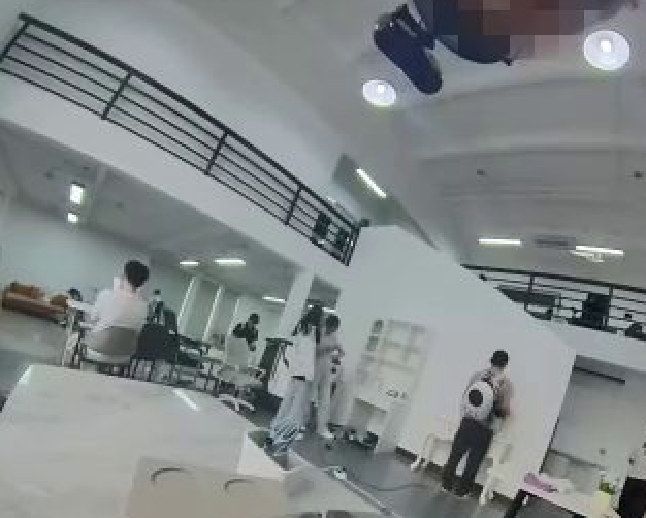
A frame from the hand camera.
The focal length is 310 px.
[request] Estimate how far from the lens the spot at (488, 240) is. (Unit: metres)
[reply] 8.228m
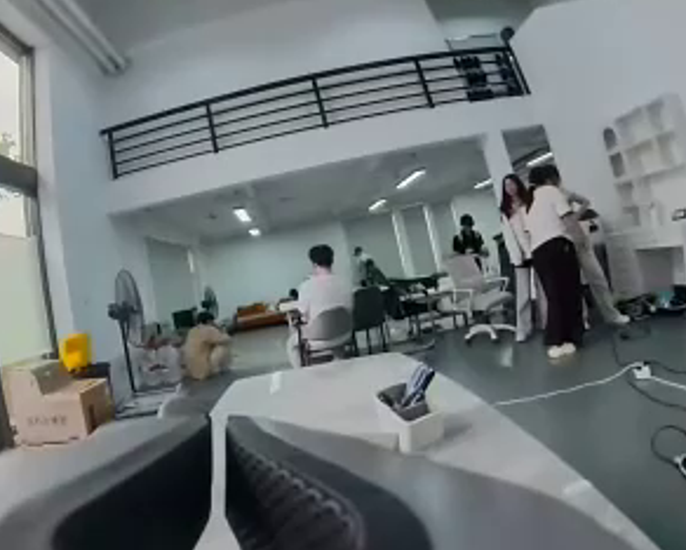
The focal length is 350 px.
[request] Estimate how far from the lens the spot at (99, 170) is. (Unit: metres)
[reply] 3.769m
